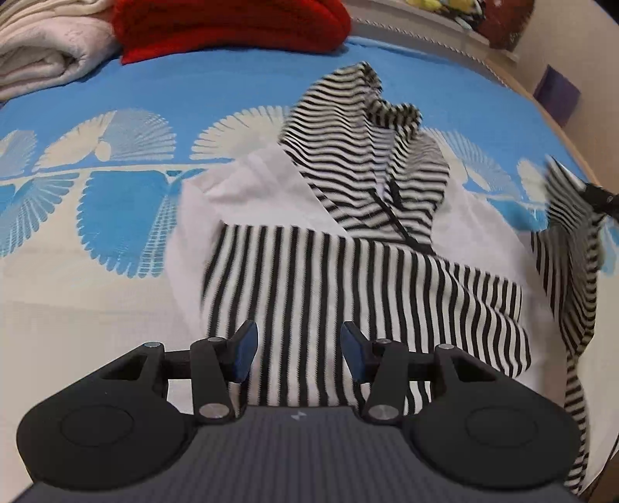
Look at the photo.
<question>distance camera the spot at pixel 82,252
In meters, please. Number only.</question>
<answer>0.263</answer>
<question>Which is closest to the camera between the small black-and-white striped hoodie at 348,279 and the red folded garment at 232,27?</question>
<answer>small black-and-white striped hoodie</answer>
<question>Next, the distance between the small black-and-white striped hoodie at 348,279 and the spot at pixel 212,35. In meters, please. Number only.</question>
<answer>0.654</answer>
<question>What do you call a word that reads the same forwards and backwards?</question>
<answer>A palindrome</answer>
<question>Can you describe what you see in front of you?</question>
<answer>My two gripper fingers are in front of a black-and-white striped and white garment lying on a blue and cream patterned cover, with folded red and whitish fabrics behind it.</answer>
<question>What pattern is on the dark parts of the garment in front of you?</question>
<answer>Black and white stripes</answer>
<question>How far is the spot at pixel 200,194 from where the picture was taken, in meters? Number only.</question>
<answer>0.295</answer>
